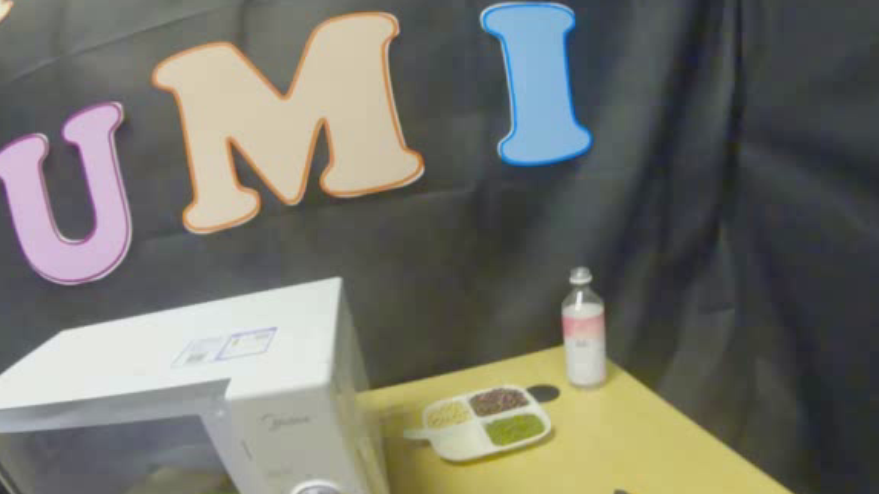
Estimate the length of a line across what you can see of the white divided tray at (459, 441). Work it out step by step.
True span ≈ 16.3 cm
Edge pixels: (419, 439), (542, 407)
Apparent span = √((542 - 419)² + (439 - 407)²) = 127 px
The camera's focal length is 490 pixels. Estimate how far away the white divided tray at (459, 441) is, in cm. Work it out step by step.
Depth = focal length × true span / apparent span = 490 × 16.3 / 127 = 62.9 cm
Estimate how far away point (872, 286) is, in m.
0.572
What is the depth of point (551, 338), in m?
0.800
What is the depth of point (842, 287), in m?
0.625
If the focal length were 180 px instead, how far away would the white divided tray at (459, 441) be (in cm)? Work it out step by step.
Depth = focal length × true span / apparent span = 180 × 16.3 / 127 = 23.1 cm
